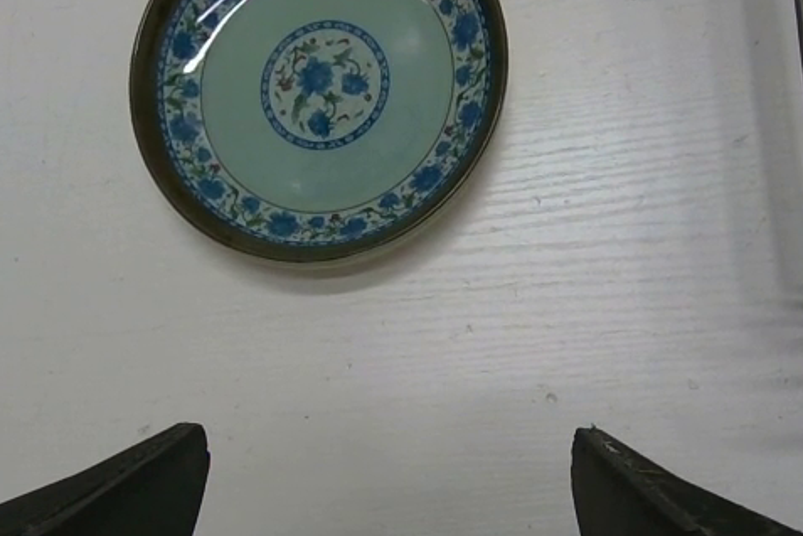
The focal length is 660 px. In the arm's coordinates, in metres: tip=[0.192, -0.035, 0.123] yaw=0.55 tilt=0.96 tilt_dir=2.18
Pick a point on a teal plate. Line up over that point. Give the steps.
Teal plate: at (317, 96)
Where the gripper would land: (423, 432)
Offset right in the picture ≈ -0.042 m
Offset up in the picture ≈ 0.136 m
Picture right, in the arm's axes = (cos(yaw), sin(yaw)) = (cos(0.55), sin(0.55)) = (0.853, 0.523)
Picture up, in the arm's axes = (-sin(yaw), cos(yaw)) = (-0.523, 0.853)
Move = offset right × picture right + offset up × picture up = -0.042 × (0.853, 0.523) + 0.136 × (-0.523, 0.853) = (-0.107, 0.094) m
New position = tip + move = (0.192, -0.035) + (-0.107, 0.094) = (0.085, 0.059) m
Distance to move = √((-0.107)² + 0.094²) = 0.142 m
Already lined up (within 0.02 m)? 0.142 ≥ 0.02, so no
